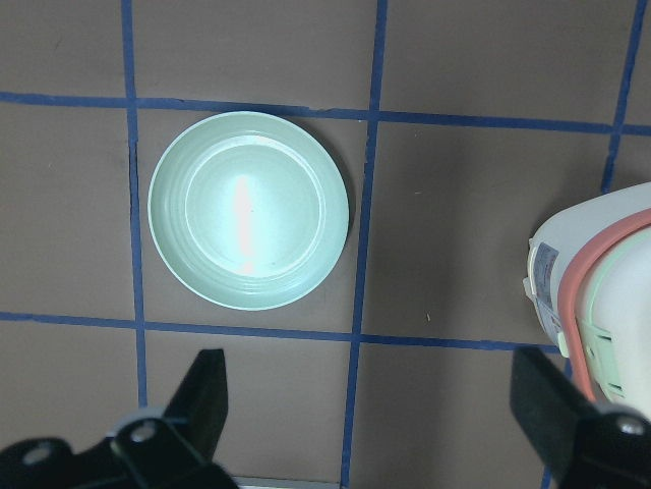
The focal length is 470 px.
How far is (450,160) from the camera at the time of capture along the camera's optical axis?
47.8cm

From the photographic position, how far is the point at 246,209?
488mm

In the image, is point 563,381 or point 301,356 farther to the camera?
point 301,356

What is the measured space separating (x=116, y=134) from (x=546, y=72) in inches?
17.13

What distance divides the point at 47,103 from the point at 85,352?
26.8cm

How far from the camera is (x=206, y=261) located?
497 millimetres

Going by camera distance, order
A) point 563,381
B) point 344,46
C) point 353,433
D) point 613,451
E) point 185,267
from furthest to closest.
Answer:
1. point 353,433
2. point 185,267
3. point 344,46
4. point 563,381
5. point 613,451

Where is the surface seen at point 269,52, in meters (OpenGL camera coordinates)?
(-0.060, 0.188, -0.463)

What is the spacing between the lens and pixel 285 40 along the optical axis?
46.1cm

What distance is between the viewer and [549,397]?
12.0cm

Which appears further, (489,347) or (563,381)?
(489,347)

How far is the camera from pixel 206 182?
1.586ft

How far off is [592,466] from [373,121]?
41.0 cm

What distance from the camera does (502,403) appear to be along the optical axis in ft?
1.710

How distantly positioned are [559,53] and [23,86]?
535 millimetres

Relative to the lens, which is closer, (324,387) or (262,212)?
(262,212)

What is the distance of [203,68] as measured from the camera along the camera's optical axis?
46.7 centimetres

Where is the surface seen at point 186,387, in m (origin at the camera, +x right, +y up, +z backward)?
(-0.036, -0.036, -0.119)

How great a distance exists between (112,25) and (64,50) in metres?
0.055

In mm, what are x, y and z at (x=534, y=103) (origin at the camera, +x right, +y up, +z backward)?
(203, 139, -467)

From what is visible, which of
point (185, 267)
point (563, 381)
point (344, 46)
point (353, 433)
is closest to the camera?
point (563, 381)

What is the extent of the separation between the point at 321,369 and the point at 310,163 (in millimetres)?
224

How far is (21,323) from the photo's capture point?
517 millimetres
